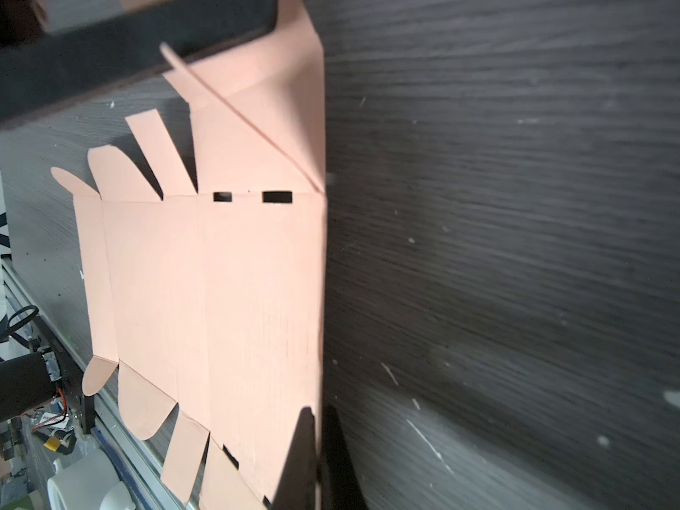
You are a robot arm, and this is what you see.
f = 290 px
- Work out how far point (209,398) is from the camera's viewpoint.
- 0.153 meters
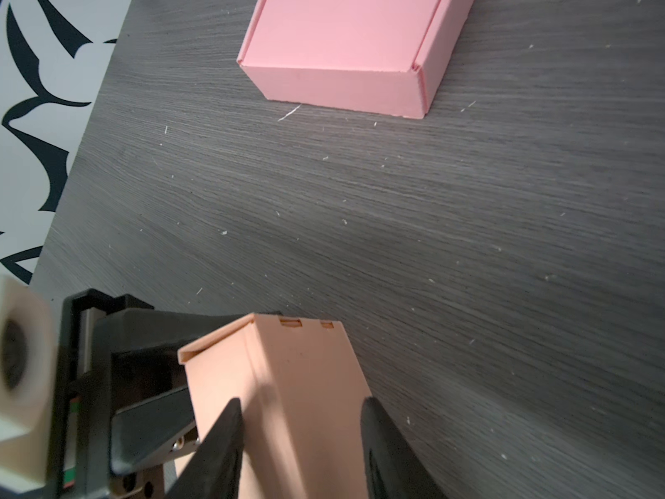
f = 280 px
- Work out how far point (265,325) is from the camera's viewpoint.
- 0.105 meters
